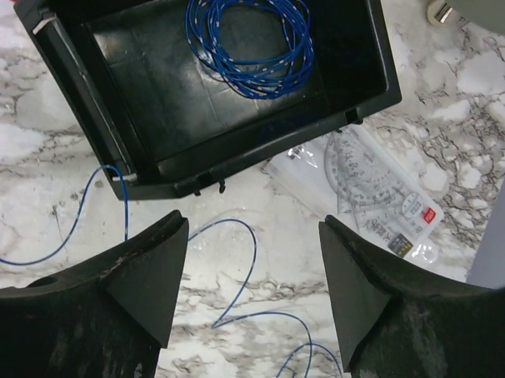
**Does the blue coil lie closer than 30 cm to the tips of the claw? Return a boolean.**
true

